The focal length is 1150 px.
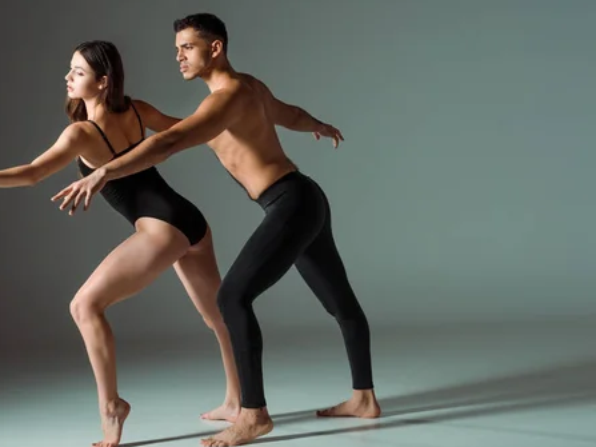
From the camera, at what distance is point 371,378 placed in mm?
4448

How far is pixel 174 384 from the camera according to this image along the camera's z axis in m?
5.28

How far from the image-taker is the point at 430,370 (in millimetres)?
5410

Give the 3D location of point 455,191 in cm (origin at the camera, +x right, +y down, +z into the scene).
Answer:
(101, -21, 740)

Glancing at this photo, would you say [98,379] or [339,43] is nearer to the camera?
[98,379]

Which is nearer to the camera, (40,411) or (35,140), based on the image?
(40,411)

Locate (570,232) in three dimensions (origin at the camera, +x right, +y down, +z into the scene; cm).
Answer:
(176, 6, 745)

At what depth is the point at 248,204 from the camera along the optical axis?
7281 mm

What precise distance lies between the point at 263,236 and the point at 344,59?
346 centimetres

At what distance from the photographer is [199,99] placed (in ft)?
23.1

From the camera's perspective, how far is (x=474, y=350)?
19.3ft

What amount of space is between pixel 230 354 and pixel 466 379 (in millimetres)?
1251

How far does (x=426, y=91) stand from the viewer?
7.36 metres

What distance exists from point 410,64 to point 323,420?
11.4ft

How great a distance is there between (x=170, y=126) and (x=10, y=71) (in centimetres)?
296

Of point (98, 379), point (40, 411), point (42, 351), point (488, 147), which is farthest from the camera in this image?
point (488, 147)

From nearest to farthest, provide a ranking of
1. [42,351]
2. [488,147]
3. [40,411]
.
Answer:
[40,411]
[42,351]
[488,147]

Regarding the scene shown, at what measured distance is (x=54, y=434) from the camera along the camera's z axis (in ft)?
14.3

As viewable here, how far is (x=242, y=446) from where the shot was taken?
13.3 ft

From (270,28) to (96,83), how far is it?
3303 mm

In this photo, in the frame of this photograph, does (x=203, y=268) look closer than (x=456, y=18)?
Yes

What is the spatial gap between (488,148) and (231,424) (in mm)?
3593

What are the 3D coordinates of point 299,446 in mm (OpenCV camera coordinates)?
(5, 779, 4021)
